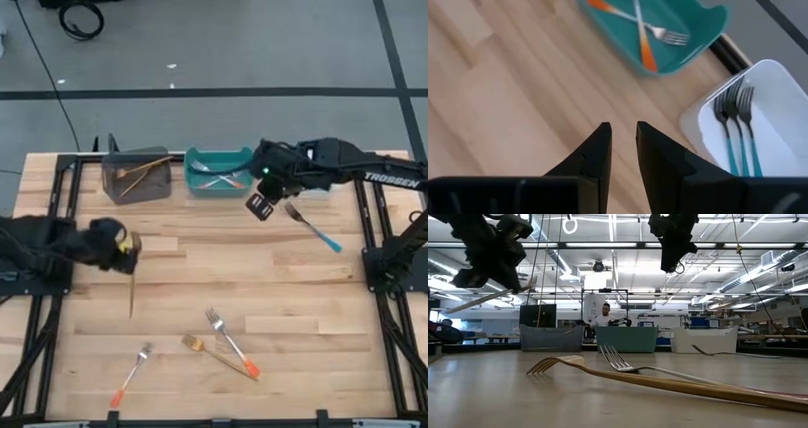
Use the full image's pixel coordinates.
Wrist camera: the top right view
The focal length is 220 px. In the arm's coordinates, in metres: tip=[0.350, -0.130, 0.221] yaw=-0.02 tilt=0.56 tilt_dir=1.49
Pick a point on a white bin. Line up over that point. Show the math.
White bin: pixel (771, 138)
Where the gripper would land: (606, 133)
Error right in the image ≈ 0.256 m
Error up in the image ≈ -0.006 m
Image right, in the arm's axes = (cos(yaw), sin(yaw)) = (cos(-0.02), sin(-0.02)) = (1.000, -0.020)
Image up, in the arm's axes = (-sin(yaw), cos(yaw)) = (0.020, 1.000)
Move = error right × image right + error up × image up = 0.256 × (1.000, -0.020) + (-0.006) × (0.020, 1.000) = (0.256, -0.011) m
New position = tip + move = (0.350, -0.130) + (0.256, -0.011) = (0.606, -0.141) m
Length of the move = √(0.256² + (-0.011)²) = 0.256 m
Lined up before the move (within 0.02 m)? 0.256 ≥ 0.02, so no
